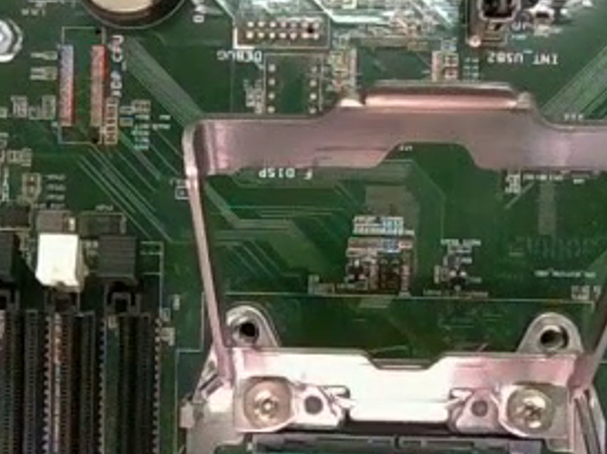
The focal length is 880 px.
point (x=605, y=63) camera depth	162 mm
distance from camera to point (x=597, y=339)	158 mm
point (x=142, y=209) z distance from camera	164 mm
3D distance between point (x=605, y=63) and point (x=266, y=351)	82 mm
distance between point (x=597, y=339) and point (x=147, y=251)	84 mm
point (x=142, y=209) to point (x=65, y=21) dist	38 mm
